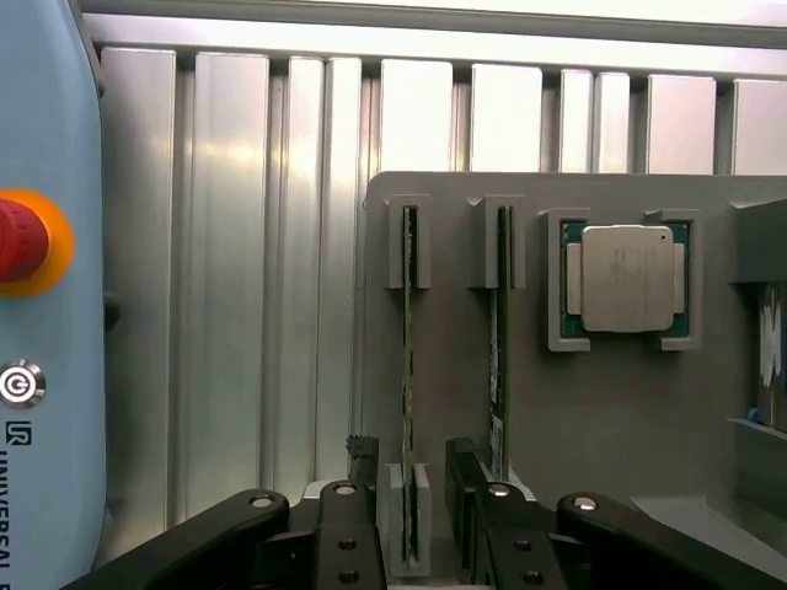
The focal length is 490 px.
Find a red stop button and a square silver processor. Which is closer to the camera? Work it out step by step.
Red stop button: pixel (20, 241), depth ≈ 15.1 cm
Square silver processor: pixel (627, 278), depth ≈ 19.3 cm
Compare the depths: 15.1 < 19.3
Closer to the camera: red stop button
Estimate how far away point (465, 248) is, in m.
0.205
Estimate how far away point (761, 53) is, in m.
0.217
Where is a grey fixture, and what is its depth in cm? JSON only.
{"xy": [590, 430], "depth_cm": 20.8}
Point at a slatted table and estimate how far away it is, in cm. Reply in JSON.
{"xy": [246, 306], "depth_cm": 21.0}
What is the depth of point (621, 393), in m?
0.208
